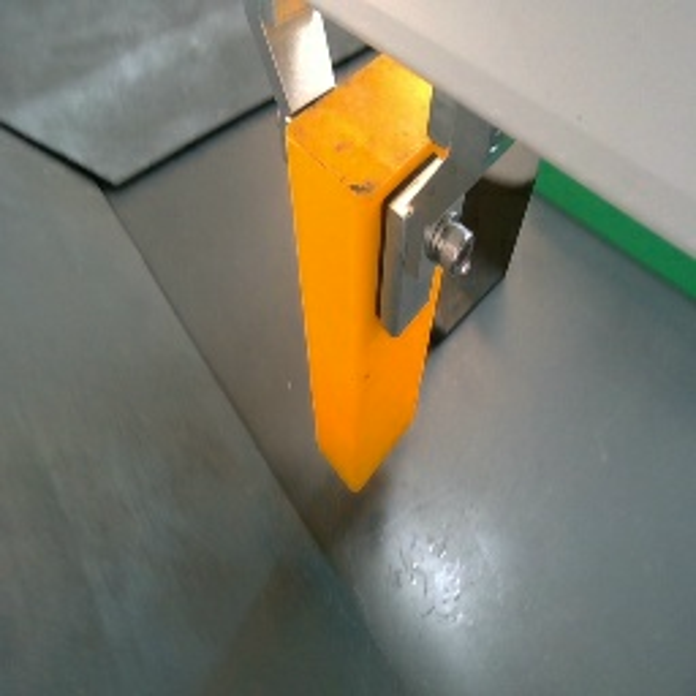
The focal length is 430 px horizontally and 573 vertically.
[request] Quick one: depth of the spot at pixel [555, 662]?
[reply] 8.9 in
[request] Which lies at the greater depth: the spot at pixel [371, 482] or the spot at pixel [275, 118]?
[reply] the spot at pixel [275, 118]
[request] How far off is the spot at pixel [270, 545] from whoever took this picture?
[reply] 8.8 in
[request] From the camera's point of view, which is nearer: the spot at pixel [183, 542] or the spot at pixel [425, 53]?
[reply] the spot at pixel [425, 53]
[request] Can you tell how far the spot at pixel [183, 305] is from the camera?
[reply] 13.4 in
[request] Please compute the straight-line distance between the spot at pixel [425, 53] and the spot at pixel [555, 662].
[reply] 9.7 in
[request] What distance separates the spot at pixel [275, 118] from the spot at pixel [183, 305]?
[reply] 8.2 in
